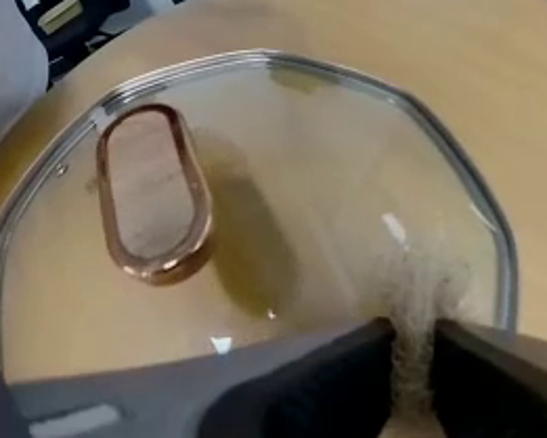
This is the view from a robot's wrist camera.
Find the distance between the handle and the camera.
~4.5 inches
